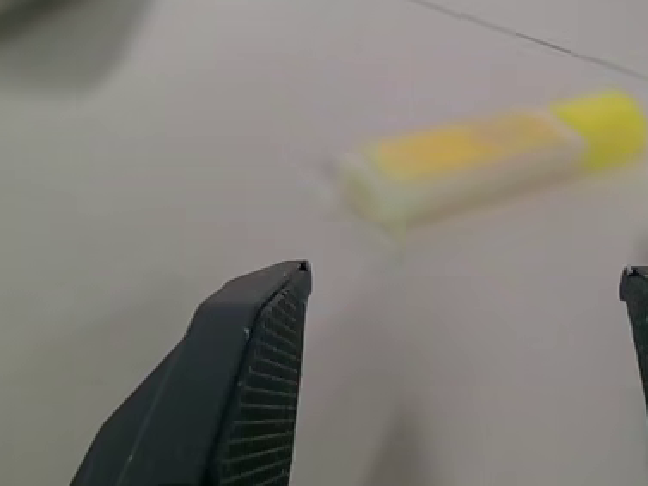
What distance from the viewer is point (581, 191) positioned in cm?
19.3

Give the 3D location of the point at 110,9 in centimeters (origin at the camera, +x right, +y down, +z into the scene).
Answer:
(-7.5, -8.3, 25.1)

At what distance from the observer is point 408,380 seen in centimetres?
13.0

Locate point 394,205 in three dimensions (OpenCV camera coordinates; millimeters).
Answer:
(18, -10, 175)

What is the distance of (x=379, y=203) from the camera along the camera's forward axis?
0.176 m

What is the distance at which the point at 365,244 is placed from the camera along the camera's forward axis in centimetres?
16.4

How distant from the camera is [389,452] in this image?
12.0 centimetres

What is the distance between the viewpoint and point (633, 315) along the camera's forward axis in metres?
0.097

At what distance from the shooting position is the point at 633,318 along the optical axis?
0.319 ft

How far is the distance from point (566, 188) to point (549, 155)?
12mm

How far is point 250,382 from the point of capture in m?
0.070

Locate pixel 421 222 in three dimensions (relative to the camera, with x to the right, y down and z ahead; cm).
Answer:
(2.5, -0.5, 17.2)

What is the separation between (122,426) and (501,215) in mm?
134

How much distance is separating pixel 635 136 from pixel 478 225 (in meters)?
0.080

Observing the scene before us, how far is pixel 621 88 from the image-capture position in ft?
0.853

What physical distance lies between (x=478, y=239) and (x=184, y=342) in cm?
11.2
